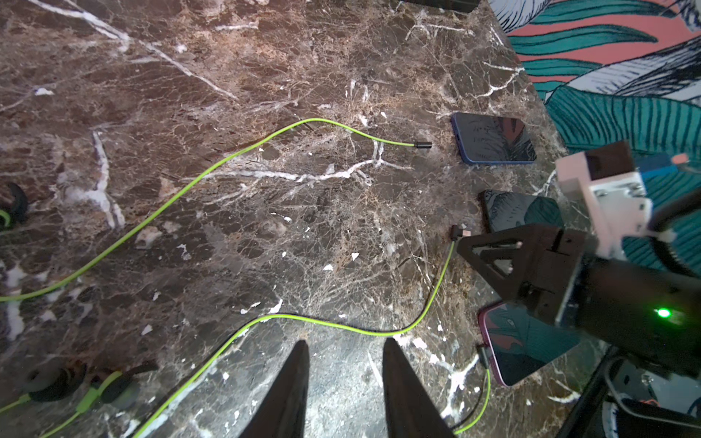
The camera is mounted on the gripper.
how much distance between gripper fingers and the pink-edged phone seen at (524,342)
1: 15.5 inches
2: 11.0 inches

2

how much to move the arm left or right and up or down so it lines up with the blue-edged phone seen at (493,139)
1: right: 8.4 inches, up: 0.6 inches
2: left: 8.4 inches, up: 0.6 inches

1

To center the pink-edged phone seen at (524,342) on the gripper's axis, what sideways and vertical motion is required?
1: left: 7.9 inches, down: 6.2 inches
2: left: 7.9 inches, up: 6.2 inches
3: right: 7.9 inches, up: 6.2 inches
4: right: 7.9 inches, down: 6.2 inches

4

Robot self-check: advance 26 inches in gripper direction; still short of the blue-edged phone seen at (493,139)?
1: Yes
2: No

2

